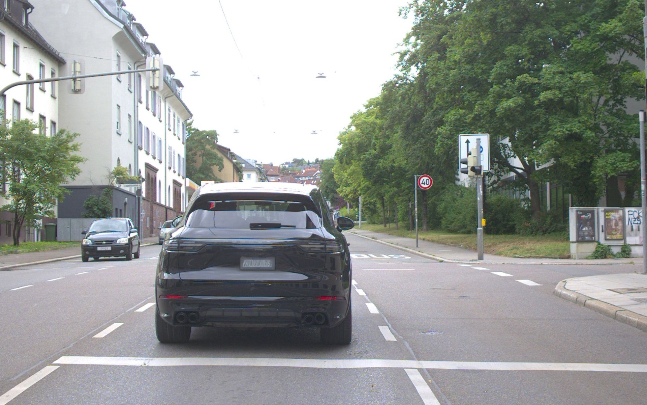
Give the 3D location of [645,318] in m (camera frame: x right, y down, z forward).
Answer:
(3.97, 1.46, 14.14)

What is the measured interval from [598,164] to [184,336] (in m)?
30.9

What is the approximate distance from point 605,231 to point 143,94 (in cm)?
4490

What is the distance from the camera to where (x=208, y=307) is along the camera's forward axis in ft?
35.1

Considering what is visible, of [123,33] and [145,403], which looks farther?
[123,33]

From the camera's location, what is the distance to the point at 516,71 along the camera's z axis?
127 feet

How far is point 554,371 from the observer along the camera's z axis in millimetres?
10473

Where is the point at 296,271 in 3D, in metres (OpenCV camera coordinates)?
(-0.24, 0.68, 10.72)

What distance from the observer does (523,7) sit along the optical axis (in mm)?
38447

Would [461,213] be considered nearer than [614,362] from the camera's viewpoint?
No

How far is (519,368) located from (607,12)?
98.4ft

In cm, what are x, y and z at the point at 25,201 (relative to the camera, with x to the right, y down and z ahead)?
(-1409, 17, 5490)

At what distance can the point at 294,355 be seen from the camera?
11209 millimetres

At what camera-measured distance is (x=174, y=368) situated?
10258mm

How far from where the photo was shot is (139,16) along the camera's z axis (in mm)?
71204

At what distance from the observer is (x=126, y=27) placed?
65.3 metres

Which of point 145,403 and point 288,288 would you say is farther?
point 288,288

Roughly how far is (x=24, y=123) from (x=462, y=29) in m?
21.5

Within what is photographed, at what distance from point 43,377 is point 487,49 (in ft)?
107

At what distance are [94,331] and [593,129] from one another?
26330 mm

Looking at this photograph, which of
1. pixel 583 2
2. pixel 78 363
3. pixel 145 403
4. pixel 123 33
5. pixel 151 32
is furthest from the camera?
pixel 151 32

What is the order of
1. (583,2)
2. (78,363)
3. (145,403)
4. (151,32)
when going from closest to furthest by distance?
(145,403) → (78,363) → (583,2) → (151,32)

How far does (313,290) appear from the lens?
1078 cm
